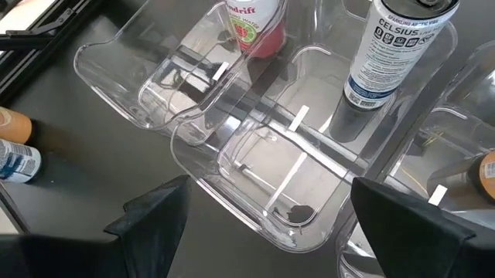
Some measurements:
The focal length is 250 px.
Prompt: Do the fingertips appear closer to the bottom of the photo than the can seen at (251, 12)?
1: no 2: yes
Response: 2

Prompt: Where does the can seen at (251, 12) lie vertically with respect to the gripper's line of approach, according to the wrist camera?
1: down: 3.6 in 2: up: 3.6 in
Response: 2

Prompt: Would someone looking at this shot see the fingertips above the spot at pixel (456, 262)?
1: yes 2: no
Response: 1

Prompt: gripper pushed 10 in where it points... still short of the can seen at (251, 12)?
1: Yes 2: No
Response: 2

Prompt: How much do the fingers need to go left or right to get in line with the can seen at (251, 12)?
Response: Left: 0.3 in

